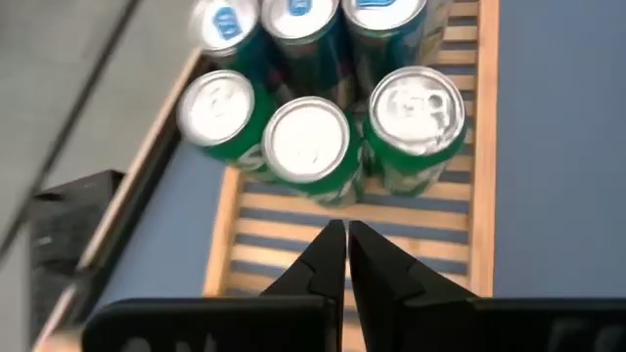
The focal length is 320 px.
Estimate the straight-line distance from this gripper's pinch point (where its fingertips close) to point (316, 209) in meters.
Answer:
0.205

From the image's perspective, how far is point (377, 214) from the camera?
0.985ft

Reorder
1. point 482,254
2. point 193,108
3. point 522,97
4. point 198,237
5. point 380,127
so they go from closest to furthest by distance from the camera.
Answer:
1. point 380,127
2. point 193,108
3. point 482,254
4. point 522,97
5. point 198,237

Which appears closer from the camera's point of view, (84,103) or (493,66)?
(493,66)

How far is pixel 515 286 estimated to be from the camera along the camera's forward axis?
10.39 inches

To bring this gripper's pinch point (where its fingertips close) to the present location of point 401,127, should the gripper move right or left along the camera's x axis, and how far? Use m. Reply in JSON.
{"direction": "right", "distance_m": 0.040}

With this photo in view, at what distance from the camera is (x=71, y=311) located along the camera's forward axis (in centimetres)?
33.6

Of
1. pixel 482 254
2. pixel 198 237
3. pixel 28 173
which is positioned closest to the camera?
pixel 482 254

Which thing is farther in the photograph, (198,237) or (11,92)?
(11,92)

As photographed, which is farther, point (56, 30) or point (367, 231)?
point (56, 30)

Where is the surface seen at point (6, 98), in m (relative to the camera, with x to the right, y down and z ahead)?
(-1.713, -0.443, 1.736)

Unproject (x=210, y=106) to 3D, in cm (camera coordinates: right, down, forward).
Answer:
(-7.4, -5.1, 22.3)

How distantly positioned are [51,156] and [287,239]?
71.08 inches

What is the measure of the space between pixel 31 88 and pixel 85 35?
411mm

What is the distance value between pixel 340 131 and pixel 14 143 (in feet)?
7.093

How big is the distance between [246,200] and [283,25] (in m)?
0.184

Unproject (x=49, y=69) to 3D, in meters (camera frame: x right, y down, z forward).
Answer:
(-1.456, -0.593, 1.709)

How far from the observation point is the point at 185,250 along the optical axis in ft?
1.110

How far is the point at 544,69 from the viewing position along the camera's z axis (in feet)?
0.971

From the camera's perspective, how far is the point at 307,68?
22.4cm

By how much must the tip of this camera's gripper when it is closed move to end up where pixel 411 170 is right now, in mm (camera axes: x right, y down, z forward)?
(51, -24, 92)

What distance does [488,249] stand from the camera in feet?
0.856

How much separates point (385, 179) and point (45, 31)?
2.364 m

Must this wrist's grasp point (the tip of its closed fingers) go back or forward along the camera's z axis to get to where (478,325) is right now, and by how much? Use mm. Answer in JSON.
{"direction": "back", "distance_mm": 74}

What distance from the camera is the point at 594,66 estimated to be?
0.942 ft

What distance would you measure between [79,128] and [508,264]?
189.5 cm

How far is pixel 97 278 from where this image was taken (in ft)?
1.109
